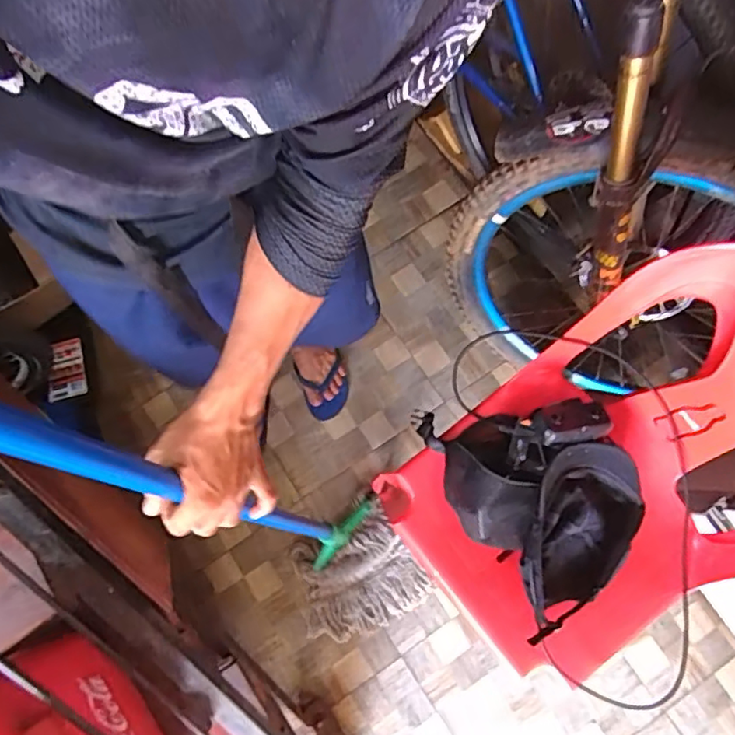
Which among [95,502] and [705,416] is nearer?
[705,416]

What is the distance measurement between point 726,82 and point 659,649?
42.65 inches

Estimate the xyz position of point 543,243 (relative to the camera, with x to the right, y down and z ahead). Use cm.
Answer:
(41.9, -29.6, 140.2)

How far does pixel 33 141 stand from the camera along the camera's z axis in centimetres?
33.9

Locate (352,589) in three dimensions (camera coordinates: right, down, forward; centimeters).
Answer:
(-3.2, 47.6, 125.9)

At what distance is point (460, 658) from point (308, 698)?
1.098 ft

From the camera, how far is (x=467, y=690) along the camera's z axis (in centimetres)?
123.9

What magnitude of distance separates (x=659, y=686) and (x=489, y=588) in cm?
67.5

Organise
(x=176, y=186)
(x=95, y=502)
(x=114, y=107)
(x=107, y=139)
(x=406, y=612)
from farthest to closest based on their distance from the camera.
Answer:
(x=406, y=612) > (x=95, y=502) > (x=176, y=186) > (x=107, y=139) > (x=114, y=107)

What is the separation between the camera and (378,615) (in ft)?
4.148

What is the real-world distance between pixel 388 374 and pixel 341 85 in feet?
3.660

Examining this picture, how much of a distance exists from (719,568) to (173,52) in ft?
2.821

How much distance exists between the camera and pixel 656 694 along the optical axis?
1200mm

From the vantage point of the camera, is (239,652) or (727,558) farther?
(239,652)

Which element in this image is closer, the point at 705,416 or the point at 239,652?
the point at 705,416

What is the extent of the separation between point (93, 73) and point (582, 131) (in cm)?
70.6

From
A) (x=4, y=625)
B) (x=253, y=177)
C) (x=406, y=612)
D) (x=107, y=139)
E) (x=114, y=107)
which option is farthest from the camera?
(x=406, y=612)

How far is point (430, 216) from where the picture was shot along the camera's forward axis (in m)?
1.457

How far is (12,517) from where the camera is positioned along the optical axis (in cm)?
72.8

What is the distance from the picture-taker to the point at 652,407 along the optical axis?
2.729 feet

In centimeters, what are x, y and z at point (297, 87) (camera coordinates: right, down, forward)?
(-3.6, -14.5, 30.4)

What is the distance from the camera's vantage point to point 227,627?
125.3 cm

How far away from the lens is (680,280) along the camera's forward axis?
672 millimetres
